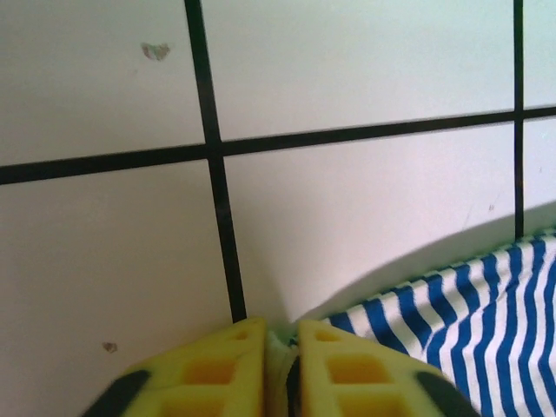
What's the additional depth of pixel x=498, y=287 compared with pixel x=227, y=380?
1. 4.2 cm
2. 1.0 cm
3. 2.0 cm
1. 4.2 cm

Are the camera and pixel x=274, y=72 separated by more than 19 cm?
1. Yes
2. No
2. No

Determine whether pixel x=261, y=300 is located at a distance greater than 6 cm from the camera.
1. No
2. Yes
2. Yes

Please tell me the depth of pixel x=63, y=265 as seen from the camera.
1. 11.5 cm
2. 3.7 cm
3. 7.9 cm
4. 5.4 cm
3. 7.9 cm

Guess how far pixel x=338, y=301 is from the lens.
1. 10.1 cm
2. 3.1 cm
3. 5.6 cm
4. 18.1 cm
1. 10.1 cm

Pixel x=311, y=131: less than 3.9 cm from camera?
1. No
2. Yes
1. No

